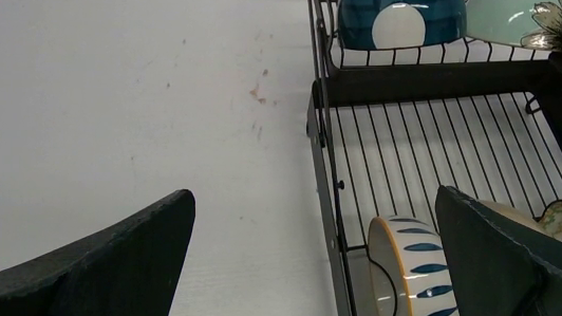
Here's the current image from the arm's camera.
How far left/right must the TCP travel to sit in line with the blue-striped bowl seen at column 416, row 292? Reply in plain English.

5.9 centimeters to the right.

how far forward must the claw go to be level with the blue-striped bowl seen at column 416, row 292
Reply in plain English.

It's 1.5 centimeters.

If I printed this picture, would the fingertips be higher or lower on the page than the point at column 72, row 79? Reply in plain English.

In the picture, the fingertips appear lower than the point at column 72, row 79.

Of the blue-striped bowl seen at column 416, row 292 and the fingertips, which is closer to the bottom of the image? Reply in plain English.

The blue-striped bowl seen at column 416, row 292 is closer to the bottom edge than the fingertips.

